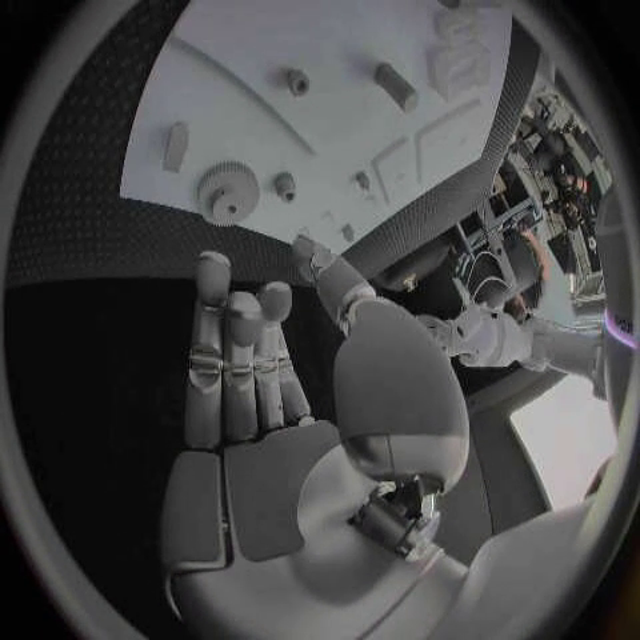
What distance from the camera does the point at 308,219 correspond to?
9.82 inches

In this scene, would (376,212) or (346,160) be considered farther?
(376,212)

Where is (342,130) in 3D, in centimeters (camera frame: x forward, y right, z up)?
(13.4, 2.6, 14.4)

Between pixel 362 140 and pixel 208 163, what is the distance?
15.3 cm

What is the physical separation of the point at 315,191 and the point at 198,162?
0.14 m

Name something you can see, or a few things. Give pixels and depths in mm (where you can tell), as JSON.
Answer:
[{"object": "short pegs", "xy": [296, 82]}, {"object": "small gear", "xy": [223, 194], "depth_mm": 133}]

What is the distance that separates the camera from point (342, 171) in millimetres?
189

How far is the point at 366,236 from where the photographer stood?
0.38 metres

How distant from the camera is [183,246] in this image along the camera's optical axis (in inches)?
7.01

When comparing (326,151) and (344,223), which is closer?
(326,151)

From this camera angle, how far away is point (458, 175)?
0.26 meters

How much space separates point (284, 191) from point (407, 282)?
5.868 feet

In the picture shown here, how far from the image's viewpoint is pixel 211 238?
195 mm

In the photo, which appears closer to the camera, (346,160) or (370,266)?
(346,160)

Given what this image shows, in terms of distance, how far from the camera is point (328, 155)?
161 mm

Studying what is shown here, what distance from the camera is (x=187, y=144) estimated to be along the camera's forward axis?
7.4 centimetres

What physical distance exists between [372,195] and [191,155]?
24.9cm

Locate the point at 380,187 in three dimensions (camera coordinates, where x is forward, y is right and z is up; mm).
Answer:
(240, 102, 163)
